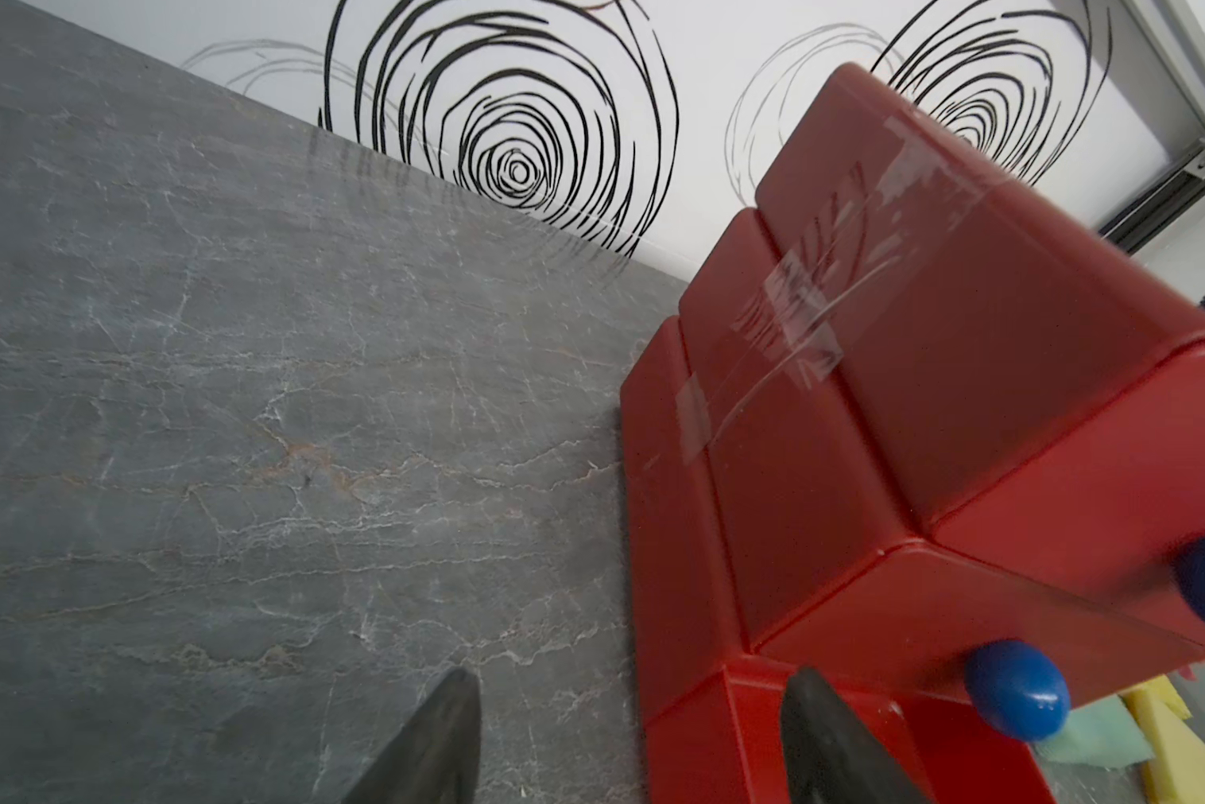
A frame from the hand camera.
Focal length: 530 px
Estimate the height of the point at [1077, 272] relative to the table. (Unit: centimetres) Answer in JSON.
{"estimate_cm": 21.9}

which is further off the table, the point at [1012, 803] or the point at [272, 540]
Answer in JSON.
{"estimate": "point at [1012, 803]"}

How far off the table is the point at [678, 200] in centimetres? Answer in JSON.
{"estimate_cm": 5.2}

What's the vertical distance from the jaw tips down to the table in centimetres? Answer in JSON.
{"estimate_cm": 13.2}

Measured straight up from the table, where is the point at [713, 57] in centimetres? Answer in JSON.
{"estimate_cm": 17.5}

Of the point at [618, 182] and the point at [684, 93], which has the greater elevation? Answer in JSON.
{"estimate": "point at [684, 93]"}

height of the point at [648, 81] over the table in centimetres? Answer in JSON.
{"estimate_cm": 13.1}

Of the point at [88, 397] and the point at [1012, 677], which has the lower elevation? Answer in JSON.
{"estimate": "point at [88, 397]"}

